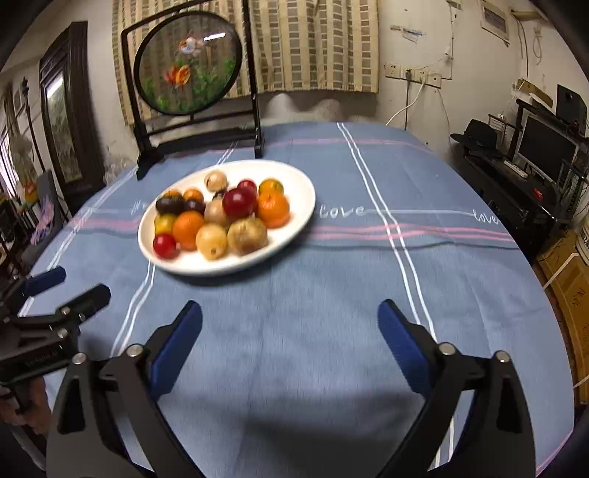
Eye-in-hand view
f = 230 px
(1) From where the camera sits, does the point at (357, 377) lie nearer than the point at (329, 170)?
Solution: yep
(2) What's nearer the camera in this picture, the point at (408, 101) or the point at (301, 384)?
Solution: the point at (301, 384)
(3) Which is farther from the spot the photo was taken from, the point at (239, 291) or the point at (269, 332)?
Solution: the point at (239, 291)
(4) the camera and the point at (356, 426) less than 5.2 cm apart?
Solution: nope
